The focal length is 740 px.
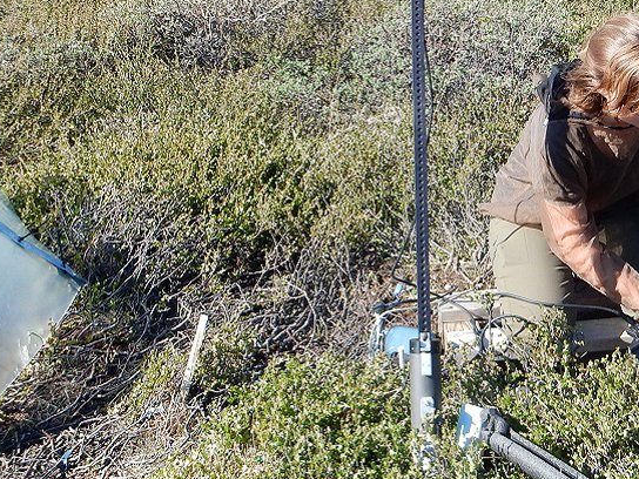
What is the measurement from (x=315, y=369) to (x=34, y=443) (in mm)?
1208

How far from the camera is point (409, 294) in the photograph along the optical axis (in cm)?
348

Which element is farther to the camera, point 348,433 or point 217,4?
point 217,4

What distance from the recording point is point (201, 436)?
262 cm

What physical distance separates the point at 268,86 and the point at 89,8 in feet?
7.61

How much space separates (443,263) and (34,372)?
6.29ft

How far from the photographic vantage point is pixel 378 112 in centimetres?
502

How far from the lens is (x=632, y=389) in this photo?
226cm

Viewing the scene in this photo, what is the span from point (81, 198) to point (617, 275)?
2.62 m

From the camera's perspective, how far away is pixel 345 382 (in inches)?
101

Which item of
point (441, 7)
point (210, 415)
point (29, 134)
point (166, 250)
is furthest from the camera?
point (441, 7)

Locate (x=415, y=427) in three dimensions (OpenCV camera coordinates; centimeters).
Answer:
(29, 56, 219)

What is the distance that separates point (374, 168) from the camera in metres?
4.08

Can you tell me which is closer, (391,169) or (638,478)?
(638,478)

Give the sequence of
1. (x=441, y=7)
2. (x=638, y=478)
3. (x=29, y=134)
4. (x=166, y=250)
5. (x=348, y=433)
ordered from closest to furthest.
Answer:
1. (x=638, y=478)
2. (x=348, y=433)
3. (x=166, y=250)
4. (x=29, y=134)
5. (x=441, y=7)

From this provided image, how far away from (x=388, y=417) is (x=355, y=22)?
4.41 m

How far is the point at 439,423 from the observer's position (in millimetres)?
2202

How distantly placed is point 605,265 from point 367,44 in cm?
371

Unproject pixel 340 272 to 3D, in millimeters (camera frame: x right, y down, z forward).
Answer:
(103, 162, 3600)

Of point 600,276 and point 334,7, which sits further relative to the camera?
point 334,7

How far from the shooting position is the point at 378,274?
3679 mm

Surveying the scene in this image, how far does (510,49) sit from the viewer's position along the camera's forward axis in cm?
519

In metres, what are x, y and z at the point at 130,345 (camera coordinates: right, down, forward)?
(-0.84, 0.47, 3.38)
